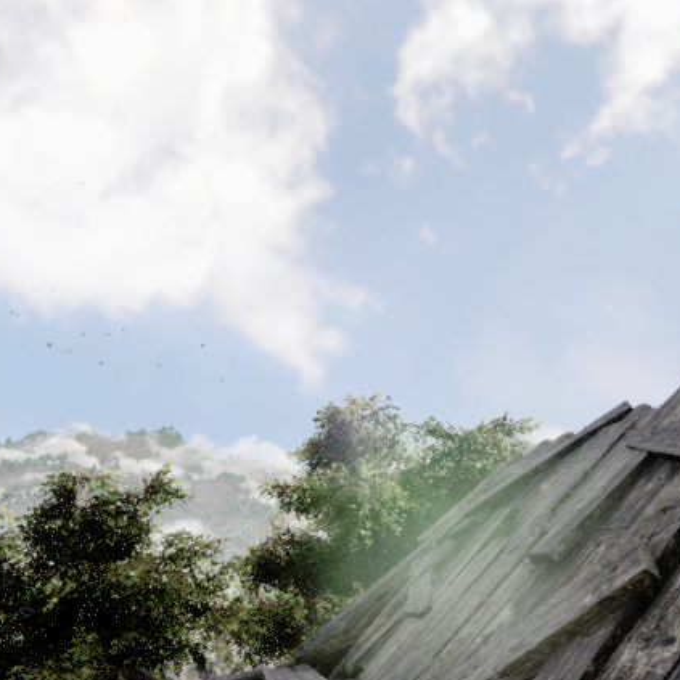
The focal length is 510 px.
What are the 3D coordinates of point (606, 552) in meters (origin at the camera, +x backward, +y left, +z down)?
(-3.59, -1.87, 1.53)

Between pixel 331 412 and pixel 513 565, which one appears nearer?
pixel 513 565

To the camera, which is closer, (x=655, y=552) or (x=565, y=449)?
(x=655, y=552)

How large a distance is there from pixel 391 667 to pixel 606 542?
7.97ft

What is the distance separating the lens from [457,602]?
195 inches

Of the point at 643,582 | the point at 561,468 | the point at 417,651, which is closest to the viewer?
the point at 643,582

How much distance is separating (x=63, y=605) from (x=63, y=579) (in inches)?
38.2

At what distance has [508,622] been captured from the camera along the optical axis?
12.3ft

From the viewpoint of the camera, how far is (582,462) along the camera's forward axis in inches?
226

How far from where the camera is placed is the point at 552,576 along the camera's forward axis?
3.89 meters

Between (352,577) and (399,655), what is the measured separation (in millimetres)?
9095

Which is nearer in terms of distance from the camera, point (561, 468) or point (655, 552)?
point (655, 552)

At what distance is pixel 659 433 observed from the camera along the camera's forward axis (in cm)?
453

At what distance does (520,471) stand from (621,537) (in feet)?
11.7

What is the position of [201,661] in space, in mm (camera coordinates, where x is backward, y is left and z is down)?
(-15529, 4490, 10494)

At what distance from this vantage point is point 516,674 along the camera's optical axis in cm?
295

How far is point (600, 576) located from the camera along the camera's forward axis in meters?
2.97

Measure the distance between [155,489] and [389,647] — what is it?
12174mm

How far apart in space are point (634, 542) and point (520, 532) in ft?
7.73

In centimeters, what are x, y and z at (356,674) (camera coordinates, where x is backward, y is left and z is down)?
(-702, -22, 487)

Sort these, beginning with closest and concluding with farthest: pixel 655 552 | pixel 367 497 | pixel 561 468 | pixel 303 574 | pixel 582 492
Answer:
pixel 655 552 → pixel 582 492 → pixel 561 468 → pixel 367 497 → pixel 303 574

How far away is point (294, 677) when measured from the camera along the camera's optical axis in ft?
18.9

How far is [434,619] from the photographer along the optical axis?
4926 millimetres
